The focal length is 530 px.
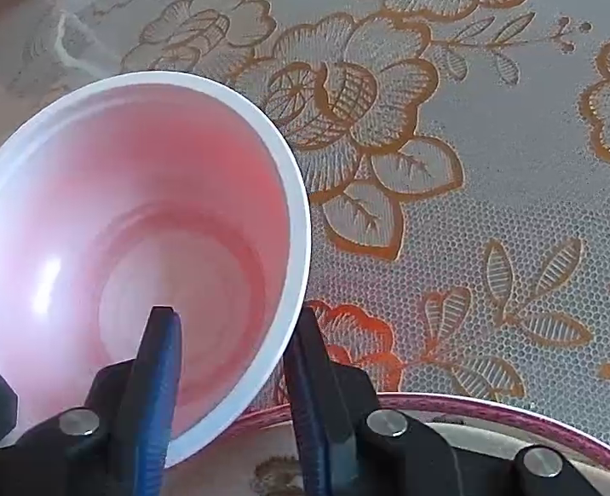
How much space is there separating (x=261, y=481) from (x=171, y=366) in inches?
1.76

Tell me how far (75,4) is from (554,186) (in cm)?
42.4

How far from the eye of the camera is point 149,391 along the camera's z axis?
8.8 centimetres

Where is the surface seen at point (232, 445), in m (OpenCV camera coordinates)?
(-0.017, 0.051, 0.127)

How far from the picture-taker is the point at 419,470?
7.0 cm

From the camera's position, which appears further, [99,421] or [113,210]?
[113,210]

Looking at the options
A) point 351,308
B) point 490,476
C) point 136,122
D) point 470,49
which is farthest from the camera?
point 470,49

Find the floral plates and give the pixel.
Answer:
[509,435]

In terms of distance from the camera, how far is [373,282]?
0.583 feet

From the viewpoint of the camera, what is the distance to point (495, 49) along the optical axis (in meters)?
0.195

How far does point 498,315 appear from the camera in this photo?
154 millimetres

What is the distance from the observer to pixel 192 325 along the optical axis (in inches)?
6.19

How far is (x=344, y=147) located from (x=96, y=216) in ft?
0.329

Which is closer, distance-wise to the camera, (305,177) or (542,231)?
(542,231)

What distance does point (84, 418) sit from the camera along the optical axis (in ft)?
0.259

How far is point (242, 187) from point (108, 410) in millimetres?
81

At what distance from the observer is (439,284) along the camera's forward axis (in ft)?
0.549

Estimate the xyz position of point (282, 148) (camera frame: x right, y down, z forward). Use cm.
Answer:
(-0.5, -2.4, 12.4)
